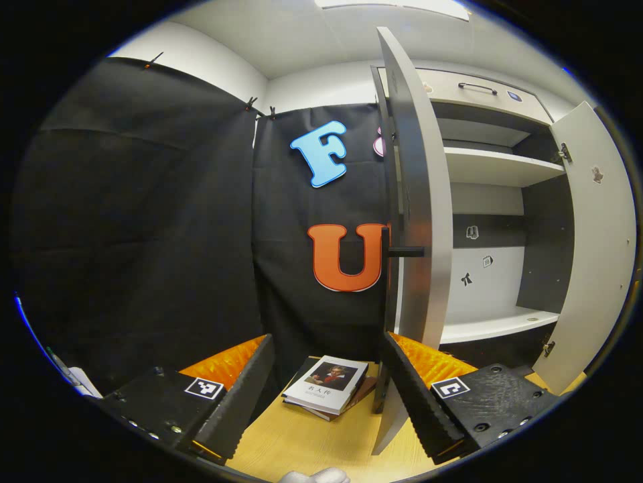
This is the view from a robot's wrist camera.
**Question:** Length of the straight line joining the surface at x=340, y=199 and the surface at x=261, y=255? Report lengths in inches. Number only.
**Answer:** 17.4

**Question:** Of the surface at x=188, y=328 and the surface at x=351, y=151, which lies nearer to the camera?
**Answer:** surface at x=188, y=328

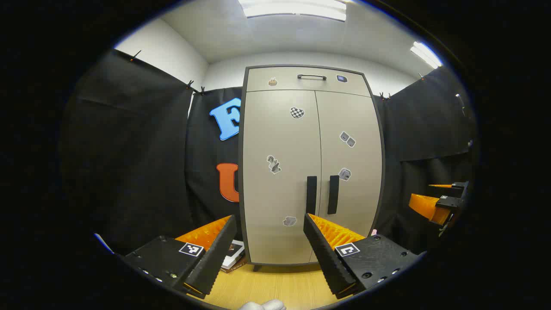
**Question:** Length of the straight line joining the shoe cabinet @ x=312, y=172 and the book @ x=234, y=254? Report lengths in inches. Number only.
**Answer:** 23.9

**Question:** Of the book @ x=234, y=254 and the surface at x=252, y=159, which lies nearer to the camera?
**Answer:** surface at x=252, y=159

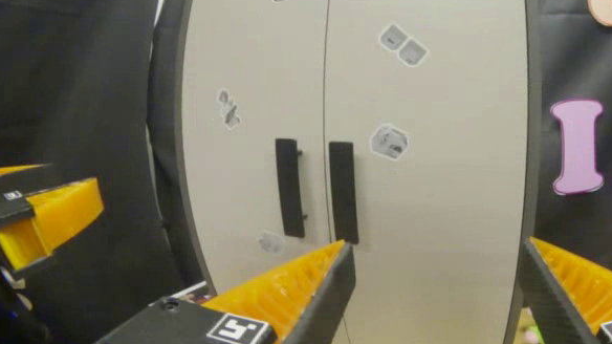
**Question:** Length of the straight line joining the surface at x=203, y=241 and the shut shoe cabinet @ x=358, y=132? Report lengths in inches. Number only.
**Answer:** 13.4

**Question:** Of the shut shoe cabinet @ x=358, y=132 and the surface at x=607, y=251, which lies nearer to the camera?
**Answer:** shut shoe cabinet @ x=358, y=132

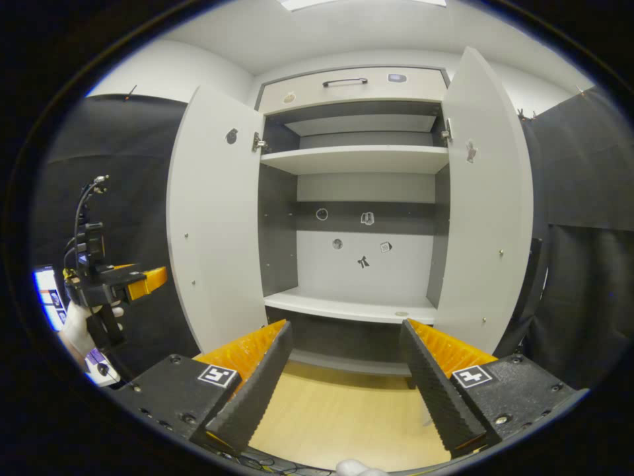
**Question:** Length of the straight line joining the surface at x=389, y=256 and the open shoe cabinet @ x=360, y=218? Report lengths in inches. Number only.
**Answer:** 6.8

